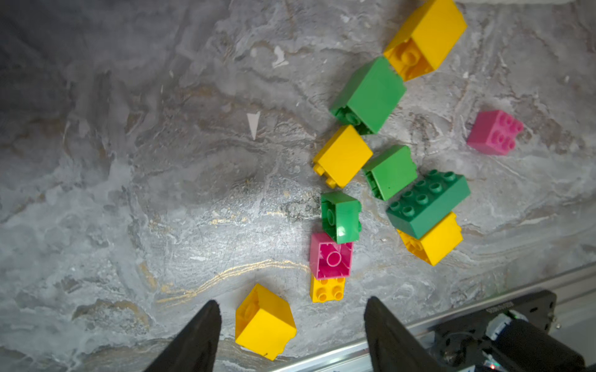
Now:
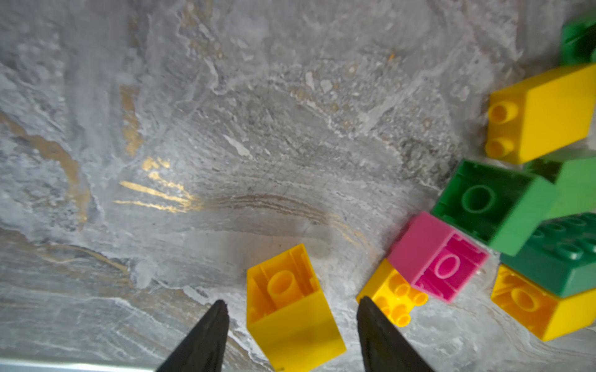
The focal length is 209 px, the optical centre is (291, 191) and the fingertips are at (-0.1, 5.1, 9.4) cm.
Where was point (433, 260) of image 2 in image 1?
[321, 260]
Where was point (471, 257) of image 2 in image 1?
[345, 247]
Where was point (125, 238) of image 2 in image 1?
[169, 325]
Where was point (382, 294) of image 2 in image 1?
[319, 286]
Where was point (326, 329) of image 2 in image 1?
[275, 325]
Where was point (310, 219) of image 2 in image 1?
[254, 269]
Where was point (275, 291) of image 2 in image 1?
[247, 316]
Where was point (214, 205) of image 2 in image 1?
[202, 289]
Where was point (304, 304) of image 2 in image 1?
[256, 318]
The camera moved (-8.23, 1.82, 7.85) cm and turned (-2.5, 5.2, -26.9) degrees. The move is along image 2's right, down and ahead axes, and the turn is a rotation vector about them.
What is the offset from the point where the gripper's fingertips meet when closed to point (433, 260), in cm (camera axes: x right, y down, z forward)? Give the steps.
In image 1: (321, 260)
Lens distortion: small
With the camera's turn undone = (321, 260) rotated by (2.5, -5.2, 26.9) degrees = (271, 252)
Parallax in x = 271 - 433 = -162 px
Pixels from centre = 271 - 291 = -20 px
Depth = (focal length × move right - pixels from centre × move ahead) / parallax = (209 × (-8.23) - (-20) × 7.85) / (-162) = (-1720.07 - (-157)) / (-162) = -1563.07 / (-162) = 9.6 cm
Right of the camera ≈ 6.6 cm
Down from the camera ≈ 3.0 cm
Offset = (right, down, depth) - fingertips = (6.6, 3.0, 9.6) - (-0.1, 5.1, 9.4) = (6.7, -2.1, 0.2) cm
Between the fingers? no
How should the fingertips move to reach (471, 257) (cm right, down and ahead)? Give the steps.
In image 1: (345, 247)
Lens distortion: small
With the camera's turn undone = (345, 247) rotated by (2.5, -5.2, 26.9) degrees = (297, 251)
Parallax in x = 297 - 471 = -174 px
Pixels from centre = 297 - 291 = 6 px
Depth = (focal length × move right - pixels from centre × move ahead) / parallax = (209 × (-8.23) - 6 × 7.85) / (-174) = (-1720.07 - 47.1) / (-174) = -1767.17 / (-174) = 10.2 cm
Right of the camera ≈ 8.9 cm
Down from the camera ≈ 3.0 cm
Offset = (right, down, depth) - fingertips = (8.9, 3.0, 10.2) - (-0.1, 5.1, 9.4) = (9.0, -2.1, 0.8) cm
Between the fingers? no
